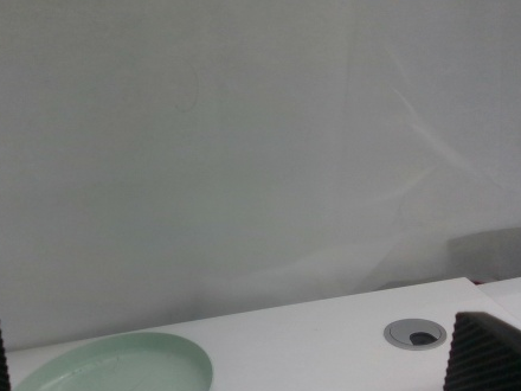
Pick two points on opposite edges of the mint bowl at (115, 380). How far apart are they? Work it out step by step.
Physical size ≈ 18.1 cm
Opposite edges: (25, 378), (212, 378)
Size in pixels = 212 − 25 = 187 px
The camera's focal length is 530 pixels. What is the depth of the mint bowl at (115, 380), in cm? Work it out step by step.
Depth = focal length × physical size ÷ size in pixels = 530 × 18.1 ÷ 187 = 51.3 cm
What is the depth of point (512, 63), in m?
0.609
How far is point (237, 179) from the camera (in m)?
0.596
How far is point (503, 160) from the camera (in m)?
0.640
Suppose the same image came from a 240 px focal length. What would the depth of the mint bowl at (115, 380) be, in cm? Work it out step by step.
Depth = focal length × physical size ÷ size in pixels = 240 × 18.1 ÷ 187 = 23.2 cm
